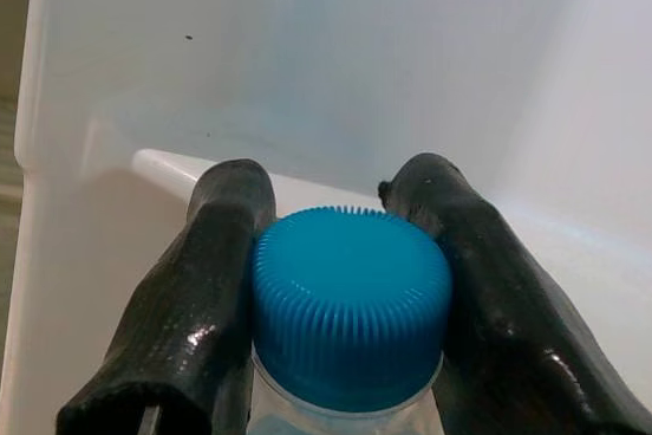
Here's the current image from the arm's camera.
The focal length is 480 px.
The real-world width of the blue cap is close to 2.6 centimeters.
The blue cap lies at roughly 6.4 centimeters from the camera.
